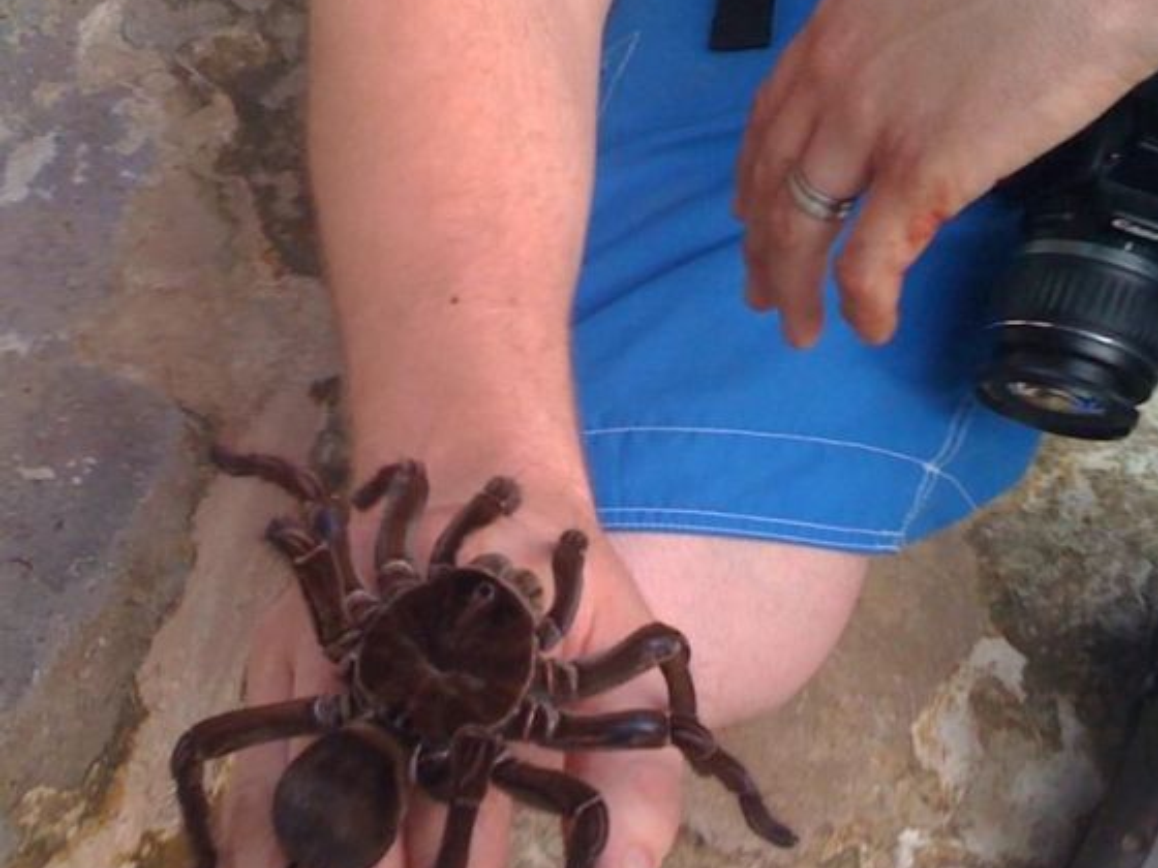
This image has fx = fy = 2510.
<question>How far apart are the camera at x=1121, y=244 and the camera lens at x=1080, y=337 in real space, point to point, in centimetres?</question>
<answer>3.5 cm.</answer>
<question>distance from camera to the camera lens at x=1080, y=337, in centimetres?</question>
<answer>81.1 cm.</answer>
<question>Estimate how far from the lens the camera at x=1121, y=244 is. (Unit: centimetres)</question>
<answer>81.8 cm.</answer>
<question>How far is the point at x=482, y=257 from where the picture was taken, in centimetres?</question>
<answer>83.6 cm.</answer>
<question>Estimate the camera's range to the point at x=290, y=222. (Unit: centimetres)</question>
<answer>109.9 cm.</answer>
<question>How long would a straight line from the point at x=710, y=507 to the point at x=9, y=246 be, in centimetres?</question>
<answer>35.5 cm.</answer>
